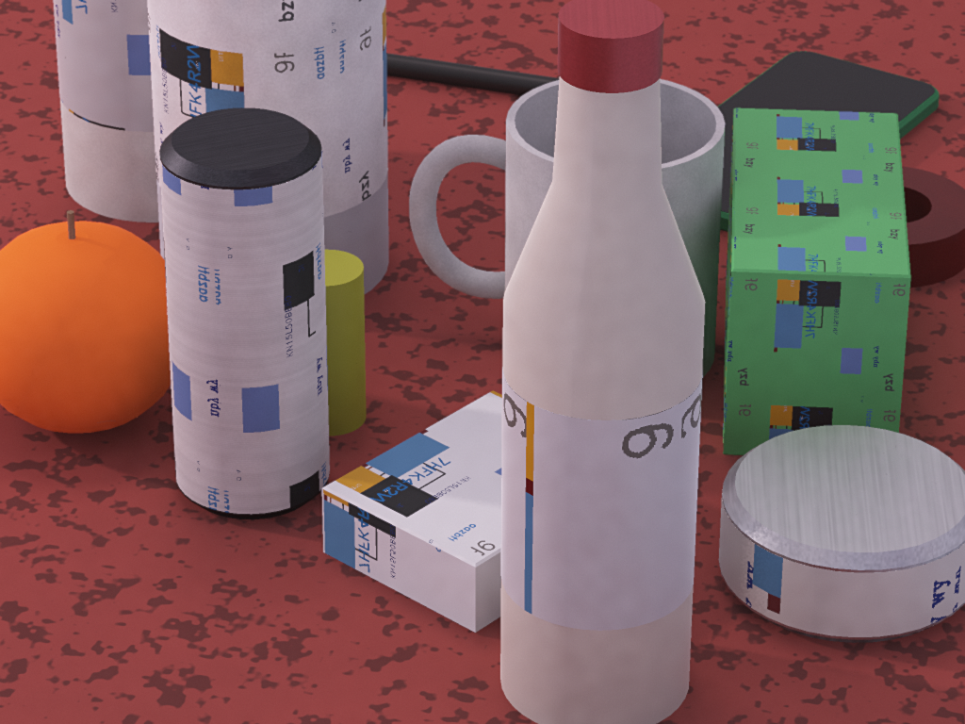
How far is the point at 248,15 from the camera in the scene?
3.971 ft

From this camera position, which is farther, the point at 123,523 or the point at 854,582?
the point at 123,523

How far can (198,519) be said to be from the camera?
1155mm

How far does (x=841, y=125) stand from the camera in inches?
49.07

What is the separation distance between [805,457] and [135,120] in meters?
0.33

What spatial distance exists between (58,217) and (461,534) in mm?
312

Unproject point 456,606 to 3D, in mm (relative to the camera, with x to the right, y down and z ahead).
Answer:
(-8, 79, 1099)

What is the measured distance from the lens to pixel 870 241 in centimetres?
117.0

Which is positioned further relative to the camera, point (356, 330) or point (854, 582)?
point (356, 330)

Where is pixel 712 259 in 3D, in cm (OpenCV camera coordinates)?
(8.3, -3.7, 121.7)

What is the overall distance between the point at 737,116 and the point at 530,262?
281mm

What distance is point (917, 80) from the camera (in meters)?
1.43

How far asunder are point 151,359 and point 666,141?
211 millimetres

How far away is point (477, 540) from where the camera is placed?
3.596 ft

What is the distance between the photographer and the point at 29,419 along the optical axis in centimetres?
118.4

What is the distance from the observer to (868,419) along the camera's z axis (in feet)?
3.87

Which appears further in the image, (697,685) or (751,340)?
(751,340)
